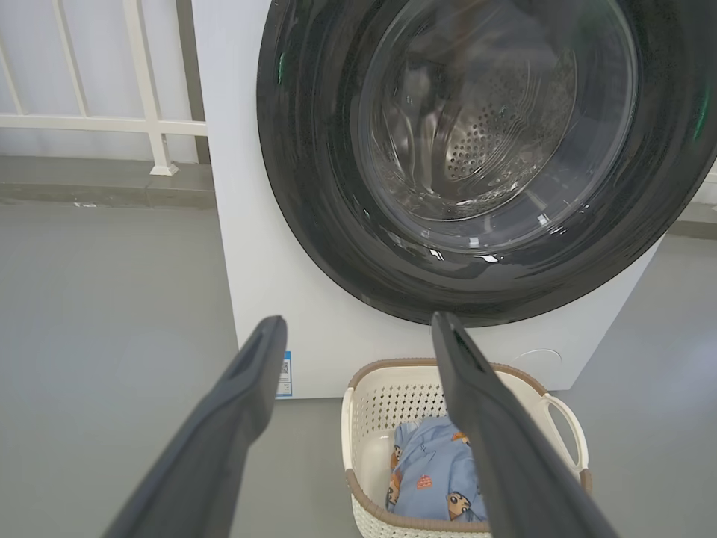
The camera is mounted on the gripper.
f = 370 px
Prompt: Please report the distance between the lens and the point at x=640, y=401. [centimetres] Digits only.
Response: 67.0

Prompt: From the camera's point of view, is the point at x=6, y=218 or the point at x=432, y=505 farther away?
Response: point at x=6, y=218

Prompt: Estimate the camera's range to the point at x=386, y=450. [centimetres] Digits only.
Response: 55.2

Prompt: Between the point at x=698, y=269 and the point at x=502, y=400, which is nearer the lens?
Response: point at x=502, y=400

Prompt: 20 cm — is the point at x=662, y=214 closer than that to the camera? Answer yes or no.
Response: No

